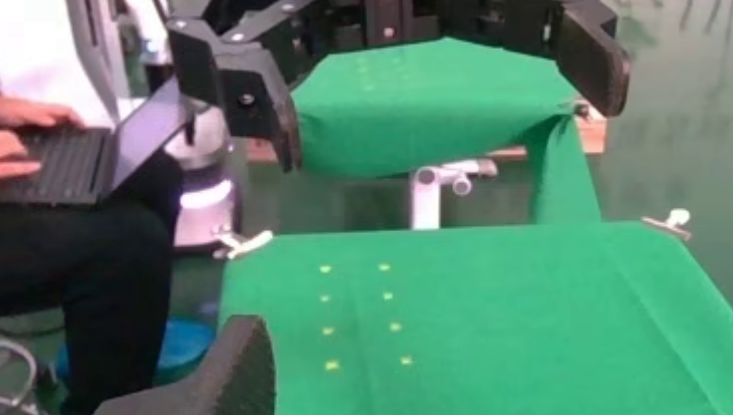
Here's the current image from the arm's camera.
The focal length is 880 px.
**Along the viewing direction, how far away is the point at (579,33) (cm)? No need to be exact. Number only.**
28

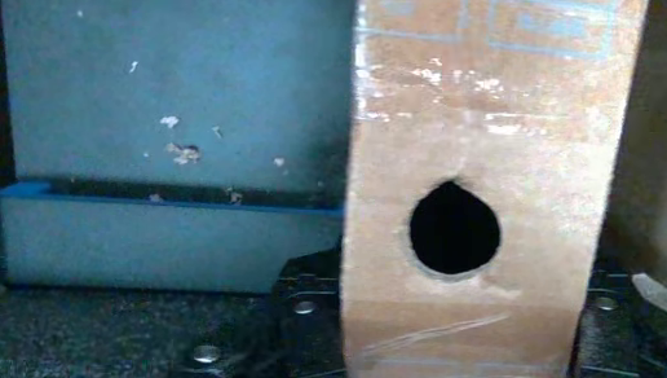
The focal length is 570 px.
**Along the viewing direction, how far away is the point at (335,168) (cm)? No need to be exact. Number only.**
25

